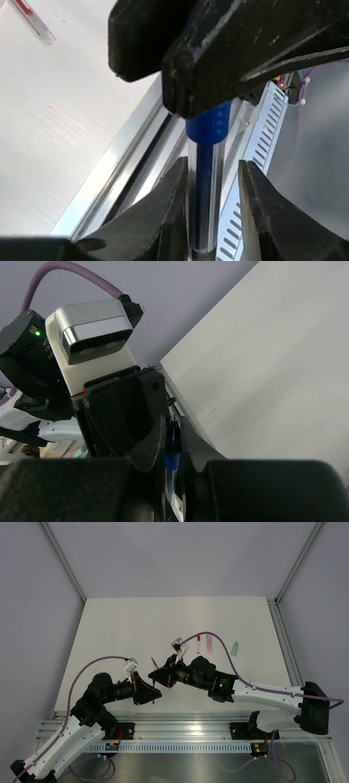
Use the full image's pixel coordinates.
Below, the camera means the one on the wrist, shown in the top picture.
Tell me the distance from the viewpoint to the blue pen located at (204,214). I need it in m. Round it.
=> 0.12 m
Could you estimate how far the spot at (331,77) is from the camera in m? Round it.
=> 0.67 m
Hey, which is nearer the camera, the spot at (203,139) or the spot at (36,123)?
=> the spot at (203,139)
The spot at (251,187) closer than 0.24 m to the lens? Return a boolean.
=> true
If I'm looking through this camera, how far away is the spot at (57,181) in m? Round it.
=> 0.34 m
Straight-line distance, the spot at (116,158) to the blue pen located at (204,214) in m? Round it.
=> 0.27 m
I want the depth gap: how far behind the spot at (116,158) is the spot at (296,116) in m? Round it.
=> 0.19 m
